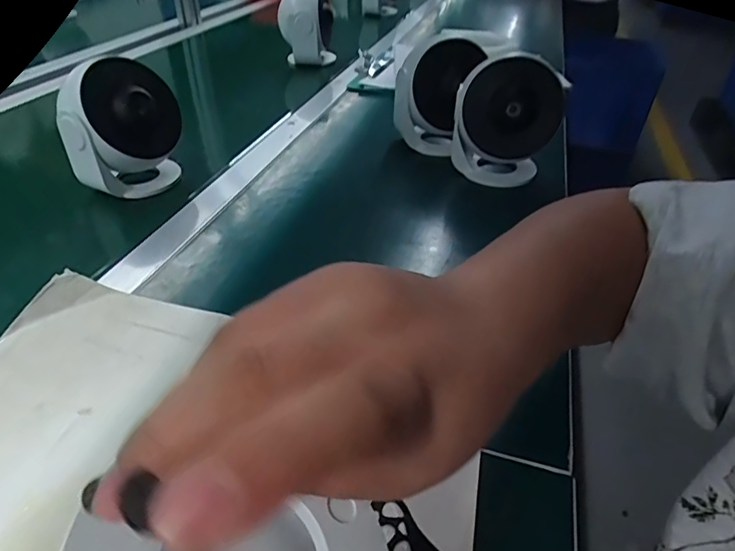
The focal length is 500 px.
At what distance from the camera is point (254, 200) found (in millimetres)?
541

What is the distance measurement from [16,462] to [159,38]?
1227 millimetres

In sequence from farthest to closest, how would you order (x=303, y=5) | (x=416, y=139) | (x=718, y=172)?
(x=718, y=172)
(x=303, y=5)
(x=416, y=139)

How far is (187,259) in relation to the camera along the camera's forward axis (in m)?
0.459

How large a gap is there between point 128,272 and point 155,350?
0.984ft

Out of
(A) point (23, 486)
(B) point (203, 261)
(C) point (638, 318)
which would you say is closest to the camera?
(C) point (638, 318)

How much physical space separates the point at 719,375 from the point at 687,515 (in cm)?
6.6

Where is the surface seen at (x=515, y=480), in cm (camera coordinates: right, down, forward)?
(9.0, 12.4, 30.3)

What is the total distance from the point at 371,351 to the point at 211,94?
133.3 centimetres

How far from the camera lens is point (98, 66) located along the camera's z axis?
50.4cm

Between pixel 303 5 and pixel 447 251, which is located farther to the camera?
pixel 303 5

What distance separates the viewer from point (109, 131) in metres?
0.493

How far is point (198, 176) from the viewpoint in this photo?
4.656ft

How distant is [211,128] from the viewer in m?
1.340

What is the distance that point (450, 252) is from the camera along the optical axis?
48.6 cm

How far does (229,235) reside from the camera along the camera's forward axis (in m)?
0.492

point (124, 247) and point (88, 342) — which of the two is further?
point (124, 247)

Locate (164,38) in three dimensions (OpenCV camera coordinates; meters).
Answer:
(-0.506, -0.592, 1.247)

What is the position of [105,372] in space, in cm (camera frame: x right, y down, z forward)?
(-18.1, 6.8, 34.7)

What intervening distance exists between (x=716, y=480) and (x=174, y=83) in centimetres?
137.7

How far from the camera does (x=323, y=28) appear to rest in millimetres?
948

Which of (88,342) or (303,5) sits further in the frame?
(303,5)

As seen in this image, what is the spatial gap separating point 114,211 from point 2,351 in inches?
9.43
